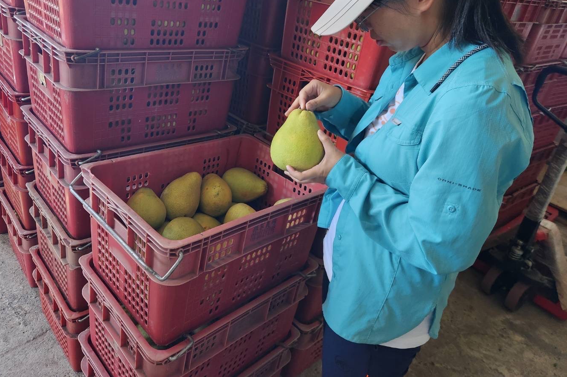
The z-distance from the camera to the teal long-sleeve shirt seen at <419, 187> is 38.2 inches.
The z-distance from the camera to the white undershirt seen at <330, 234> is 51.4 inches.
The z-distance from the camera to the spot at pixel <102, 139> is 60.8 inches.
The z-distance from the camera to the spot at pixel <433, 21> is 41.0 inches.
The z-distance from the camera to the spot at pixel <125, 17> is 55.9 inches.
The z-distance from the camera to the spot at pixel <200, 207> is 64.2 inches.
